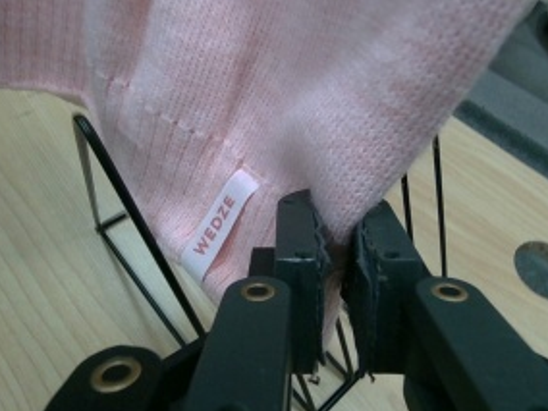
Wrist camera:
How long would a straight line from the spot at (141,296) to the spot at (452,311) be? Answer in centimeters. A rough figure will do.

25

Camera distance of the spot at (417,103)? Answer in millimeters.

76

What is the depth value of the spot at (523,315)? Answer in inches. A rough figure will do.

11

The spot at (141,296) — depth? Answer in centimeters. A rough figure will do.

28

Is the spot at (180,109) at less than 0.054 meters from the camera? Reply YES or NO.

NO.

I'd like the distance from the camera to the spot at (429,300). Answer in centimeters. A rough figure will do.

6

